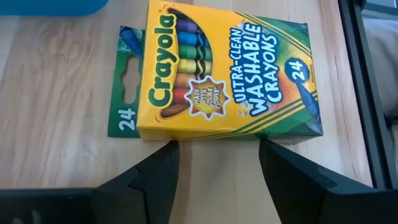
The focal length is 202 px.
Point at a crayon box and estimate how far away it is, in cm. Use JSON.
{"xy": [217, 74], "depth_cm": 10.4}
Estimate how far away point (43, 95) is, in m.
0.112
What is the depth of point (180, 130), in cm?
9.6
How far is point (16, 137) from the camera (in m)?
0.104
